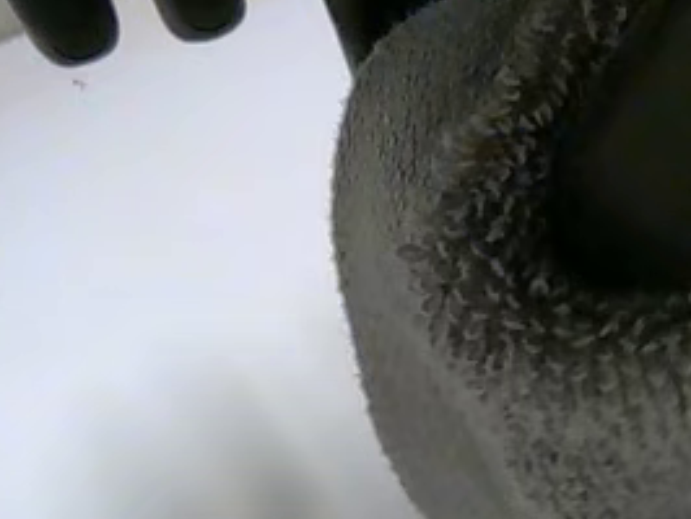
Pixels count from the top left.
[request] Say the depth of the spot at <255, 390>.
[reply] Approximately 28.1 cm.
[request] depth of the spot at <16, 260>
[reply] Approximately 40.7 cm.
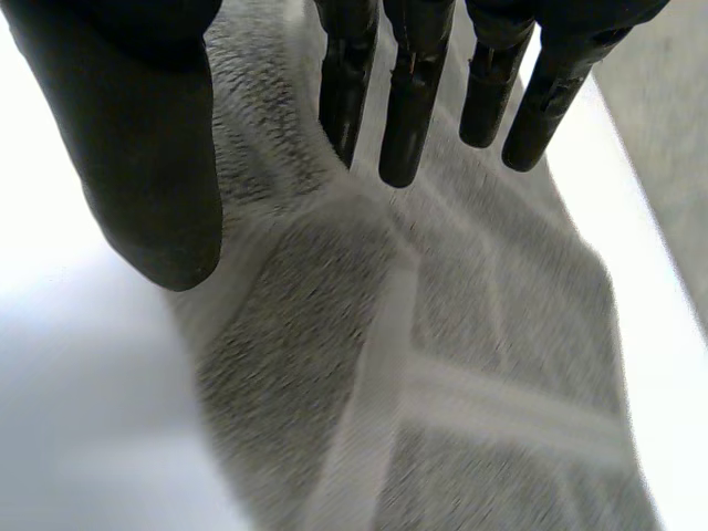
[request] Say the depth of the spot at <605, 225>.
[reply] Approximately 45.7 cm.
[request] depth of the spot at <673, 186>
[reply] Approximately 58.6 cm.
